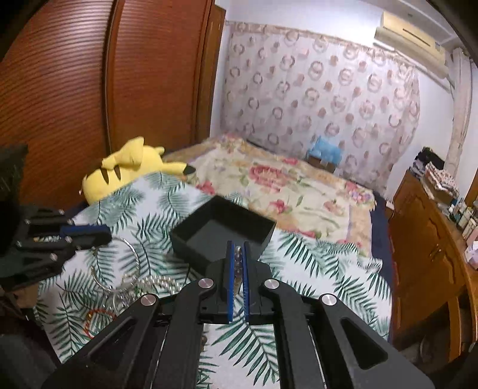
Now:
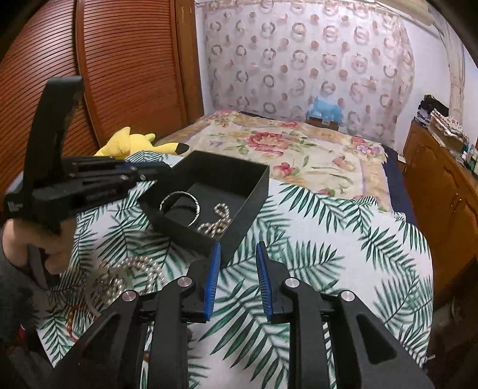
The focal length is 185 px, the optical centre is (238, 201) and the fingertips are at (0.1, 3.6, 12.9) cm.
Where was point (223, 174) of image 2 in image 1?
[237, 219]
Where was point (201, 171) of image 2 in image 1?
[218, 212]
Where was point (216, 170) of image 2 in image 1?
[232, 214]
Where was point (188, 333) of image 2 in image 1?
[202, 338]
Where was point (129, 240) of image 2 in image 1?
[151, 259]
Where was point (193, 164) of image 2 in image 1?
[213, 206]
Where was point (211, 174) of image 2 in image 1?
[226, 216]
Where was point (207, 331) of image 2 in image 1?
[218, 338]
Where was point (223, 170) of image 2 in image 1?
[236, 215]
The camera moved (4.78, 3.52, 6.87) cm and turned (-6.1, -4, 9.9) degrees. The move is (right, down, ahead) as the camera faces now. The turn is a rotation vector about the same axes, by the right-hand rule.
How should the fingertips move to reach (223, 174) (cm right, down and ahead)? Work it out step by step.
Same point in image 1: (237, 219)
Lens distortion: small
Without the rotation = (237, 219) rotated by (6.1, 4, -9.9) degrees = (251, 198)
Shift in x = 251 - 223 = 28 px
Pixels from centre = 251 - 238 = 13 px
Depth = (focal length · move right - pixels from centre · move ahead) / shift = (185 · 4.78 - 13 · 6.87) / 28 = (884.3 - 89.31) / 28 = 794.99 / 28 = 28.4 cm
Right of the camera = (x - centre x) · depth / focal length = (223 - 238) · 28.4 / 185 = -2.3 cm
Down from the camera = (y - centre y) · depth / focal length = (174 - 201) · 28.4 / 185 = -4.1 cm
From the fingertips = (right, down, depth) - fingertips = (-2.3, -4.1, 28.4) - (0.1, 3.6, 12.9) = (-2.4, -7.7, 15.5) cm
If I closed now, would that point be between the fingertips? no
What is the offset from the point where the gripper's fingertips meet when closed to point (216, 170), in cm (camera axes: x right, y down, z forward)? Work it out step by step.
Same point in image 1: (232, 214)
Lens distortion: small
Without the rotation = (232, 214) rotated by (6.1, 4, -9.9) degrees = (245, 194)
Shift in x = 245 - 216 = 29 px
Pixels from centre = 245 - 238 = 7 px
Depth = (focal length · move right - pixels from centre · move ahead) / shift = (185 · 4.78 - 7 · 6.87) / 29 = (884.3 - 48.09) / 29 = 836.21 / 29 = 28.8 cm
Right of the camera ≈ -3.5 cm
Down from the camera ≈ -5.0 cm
From the fingertips = (right, down, depth) - fingertips = (-3.5, -5.0, 28.8) - (0.1, 3.6, 12.9) = (-3.6, -8.6, 15.9) cm
If I closed now, would that point be between the fingertips? no
